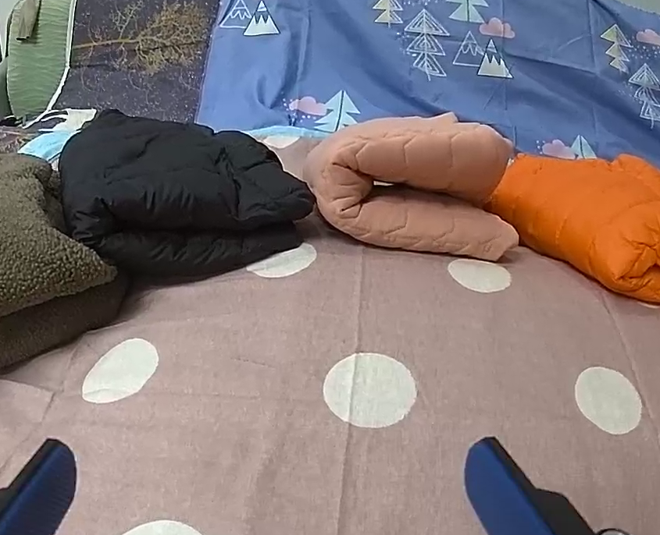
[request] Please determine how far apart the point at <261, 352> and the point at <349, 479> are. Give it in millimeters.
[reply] The point at <349, 479> lies at a distance from the point at <261, 352> of about 121 mm.
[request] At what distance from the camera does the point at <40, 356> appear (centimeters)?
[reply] Looking through the camera, the point at <40, 356> is about 34.3 cm away.
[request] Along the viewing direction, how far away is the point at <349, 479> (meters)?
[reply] The point at <349, 479> appears at a camera distance of 0.259 m.
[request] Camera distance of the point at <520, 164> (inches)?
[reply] From where the picture was taken, the point at <520, 164> is about 25.3 in away.
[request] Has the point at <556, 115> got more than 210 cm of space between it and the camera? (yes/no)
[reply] no
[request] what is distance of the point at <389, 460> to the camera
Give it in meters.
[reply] In this image, the depth of the point at <389, 460> is roughly 0.272 m.
